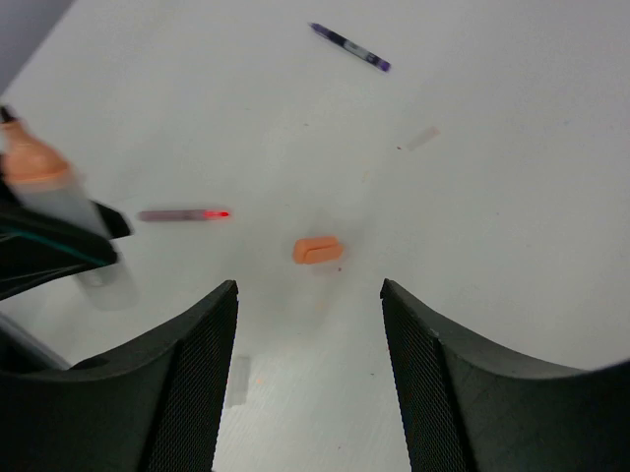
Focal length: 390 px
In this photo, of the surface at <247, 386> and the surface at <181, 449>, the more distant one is the surface at <247, 386>.
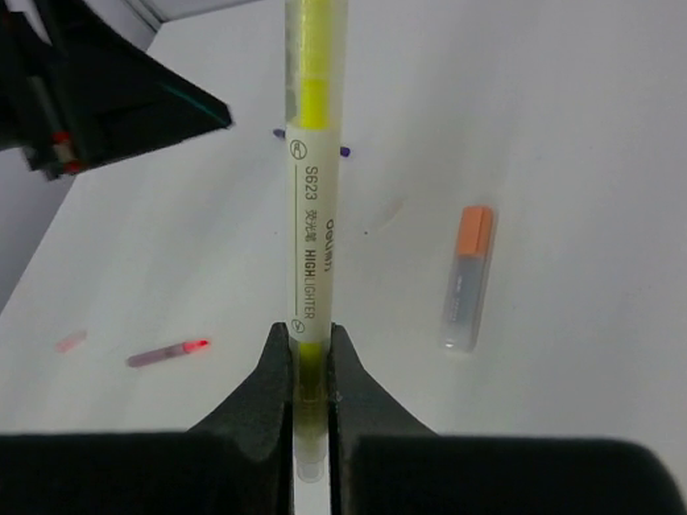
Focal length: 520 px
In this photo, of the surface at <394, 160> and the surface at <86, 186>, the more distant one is the surface at <86, 186>.
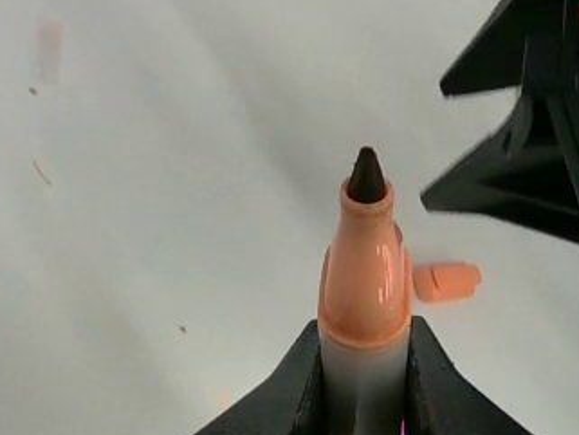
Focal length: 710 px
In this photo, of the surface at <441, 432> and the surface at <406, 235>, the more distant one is the surface at <406, 235>.
